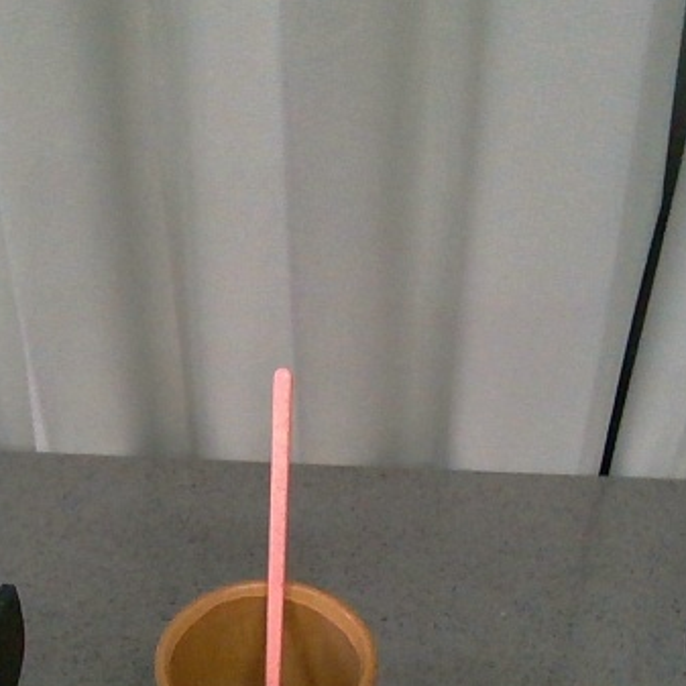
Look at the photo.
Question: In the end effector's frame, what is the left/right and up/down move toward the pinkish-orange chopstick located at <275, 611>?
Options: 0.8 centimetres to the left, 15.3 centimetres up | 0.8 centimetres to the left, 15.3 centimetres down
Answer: 0.8 centimetres to the left, 15.3 centimetres down

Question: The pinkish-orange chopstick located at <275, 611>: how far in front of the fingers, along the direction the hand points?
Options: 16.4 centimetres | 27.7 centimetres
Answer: 16.4 centimetres

